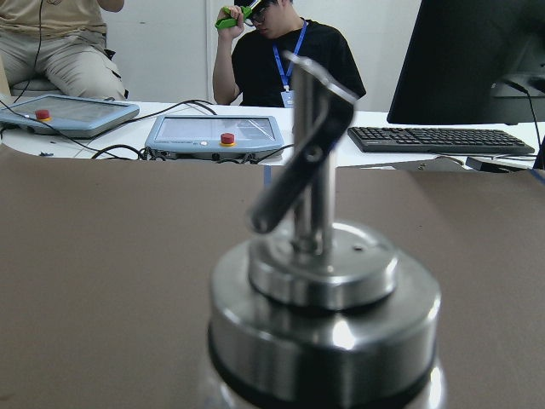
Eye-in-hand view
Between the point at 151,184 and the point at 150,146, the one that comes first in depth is the point at 151,184.
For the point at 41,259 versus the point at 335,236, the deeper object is the point at 41,259.
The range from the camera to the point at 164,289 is 33.4 centimetres.
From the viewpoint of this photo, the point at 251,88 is 162.2 centimetres away.
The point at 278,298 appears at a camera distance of 14.8 centimetres.
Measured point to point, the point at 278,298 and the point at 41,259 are 30.0 centimetres apart.
